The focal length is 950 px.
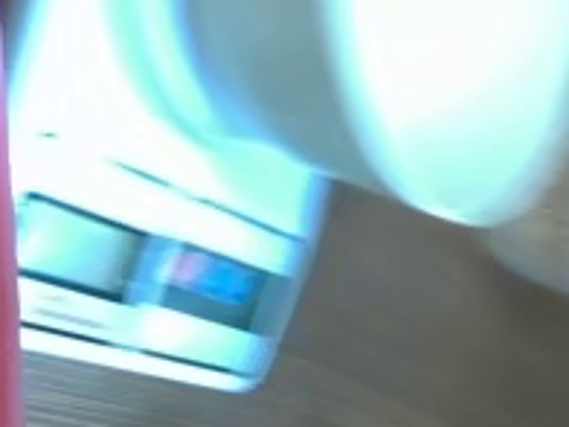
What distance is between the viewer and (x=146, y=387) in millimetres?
337

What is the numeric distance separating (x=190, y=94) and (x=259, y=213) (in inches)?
2.85

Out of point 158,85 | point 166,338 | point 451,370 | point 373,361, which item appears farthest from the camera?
point 451,370

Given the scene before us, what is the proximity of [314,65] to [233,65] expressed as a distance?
35 mm

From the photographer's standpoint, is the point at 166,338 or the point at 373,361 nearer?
the point at 166,338

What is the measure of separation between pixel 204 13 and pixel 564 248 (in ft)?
0.98

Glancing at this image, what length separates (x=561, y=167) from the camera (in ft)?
1.69

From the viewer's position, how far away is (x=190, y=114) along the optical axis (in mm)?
284

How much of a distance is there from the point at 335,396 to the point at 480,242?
0.481 ft

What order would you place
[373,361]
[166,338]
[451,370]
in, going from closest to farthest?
[166,338], [373,361], [451,370]

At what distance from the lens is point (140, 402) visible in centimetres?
33.5

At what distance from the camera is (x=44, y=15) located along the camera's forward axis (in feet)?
0.83

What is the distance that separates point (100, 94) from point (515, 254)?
0.32 meters

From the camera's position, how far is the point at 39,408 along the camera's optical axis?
29.5 cm

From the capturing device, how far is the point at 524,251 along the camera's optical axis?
1.746ft

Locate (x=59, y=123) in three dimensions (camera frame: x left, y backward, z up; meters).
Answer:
(0.062, -0.257, 0.025)

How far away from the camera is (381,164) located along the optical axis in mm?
245

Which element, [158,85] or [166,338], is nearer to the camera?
[158,85]

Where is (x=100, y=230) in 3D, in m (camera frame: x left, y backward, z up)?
(0.055, -0.279, -0.005)

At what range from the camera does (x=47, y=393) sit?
0.30 m

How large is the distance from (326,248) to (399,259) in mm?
65

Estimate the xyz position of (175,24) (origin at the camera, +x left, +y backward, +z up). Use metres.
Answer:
(0.031, -0.266, 0.053)
